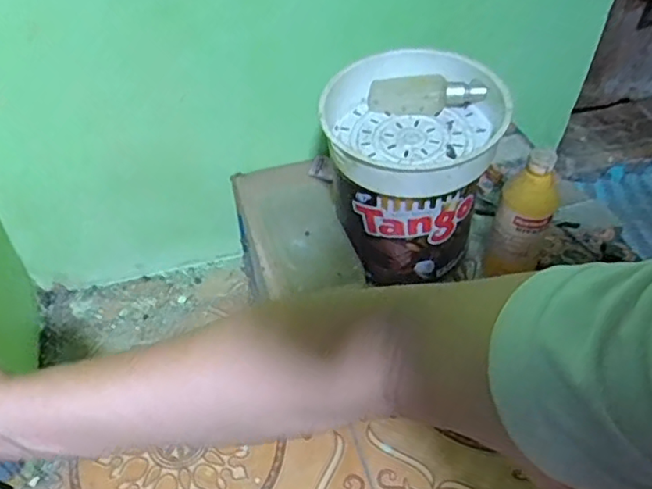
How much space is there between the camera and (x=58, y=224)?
0.792 m

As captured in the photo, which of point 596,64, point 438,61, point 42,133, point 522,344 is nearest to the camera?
point 522,344

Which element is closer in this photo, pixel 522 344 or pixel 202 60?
pixel 522 344

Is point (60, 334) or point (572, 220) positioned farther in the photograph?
point (60, 334)

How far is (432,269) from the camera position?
2.122ft

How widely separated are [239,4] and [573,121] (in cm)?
63.6

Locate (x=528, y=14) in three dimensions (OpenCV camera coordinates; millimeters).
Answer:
(282, -321, 873)

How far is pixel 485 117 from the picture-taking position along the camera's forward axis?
23.44 inches

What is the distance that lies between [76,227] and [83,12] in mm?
291

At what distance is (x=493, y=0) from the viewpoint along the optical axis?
827 millimetres

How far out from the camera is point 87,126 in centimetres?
71.4

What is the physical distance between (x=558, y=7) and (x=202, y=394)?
76.1 cm

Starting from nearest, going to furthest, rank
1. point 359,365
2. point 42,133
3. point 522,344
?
point 522,344, point 359,365, point 42,133

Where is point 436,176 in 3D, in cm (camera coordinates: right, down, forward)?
(9.2, -5.6, 51.7)

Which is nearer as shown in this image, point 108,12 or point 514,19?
point 108,12

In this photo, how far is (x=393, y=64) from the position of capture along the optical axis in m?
0.604

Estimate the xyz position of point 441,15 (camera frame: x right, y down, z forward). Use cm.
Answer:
(16.4, -32.5, 88.4)

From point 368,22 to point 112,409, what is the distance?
729 millimetres

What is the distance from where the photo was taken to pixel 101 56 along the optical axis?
2.192 feet

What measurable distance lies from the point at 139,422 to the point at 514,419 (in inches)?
8.44

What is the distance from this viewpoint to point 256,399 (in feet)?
1.194

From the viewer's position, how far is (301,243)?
0.628m

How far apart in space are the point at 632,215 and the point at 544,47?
0.294 metres
